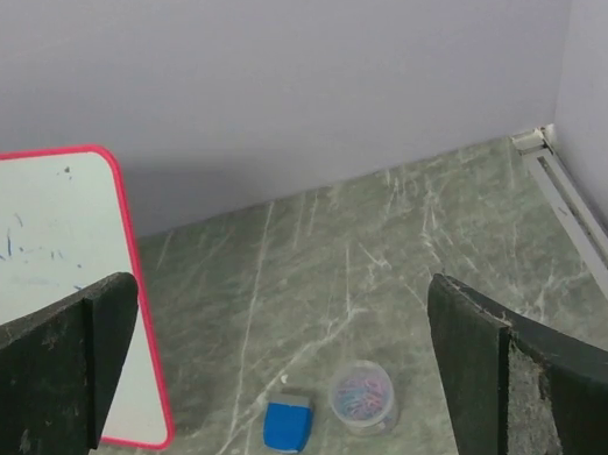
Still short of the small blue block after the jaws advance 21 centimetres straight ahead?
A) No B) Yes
A
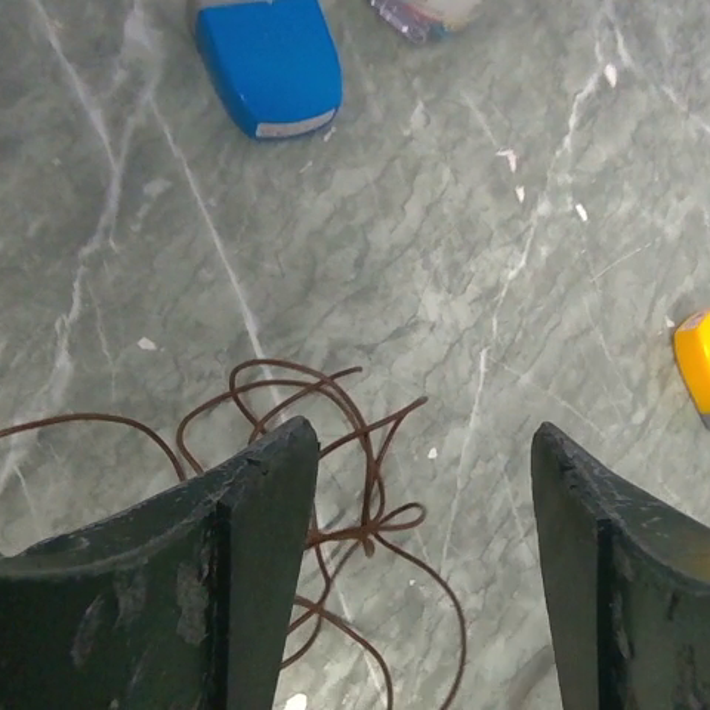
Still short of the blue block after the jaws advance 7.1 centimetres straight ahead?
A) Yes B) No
A
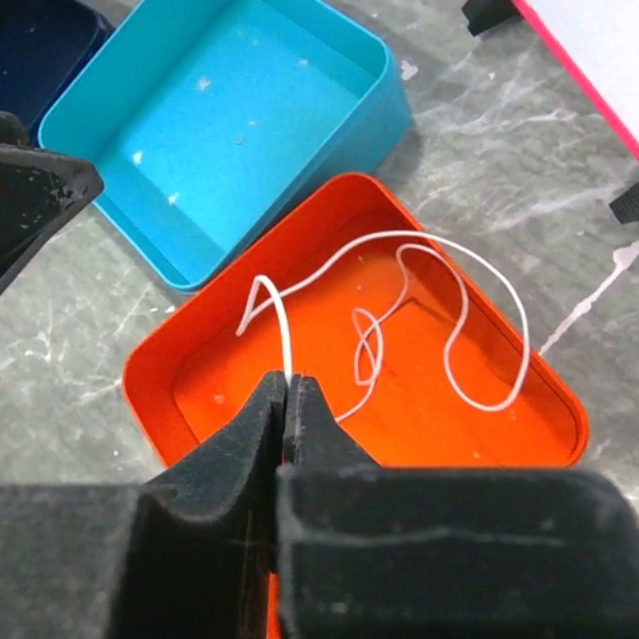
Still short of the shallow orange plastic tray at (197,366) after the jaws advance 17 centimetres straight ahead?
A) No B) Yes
A
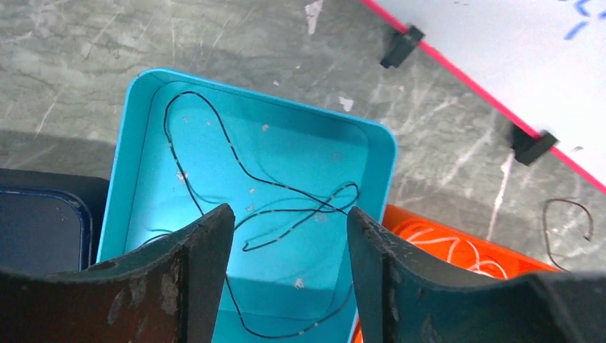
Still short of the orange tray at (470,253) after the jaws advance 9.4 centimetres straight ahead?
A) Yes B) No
B
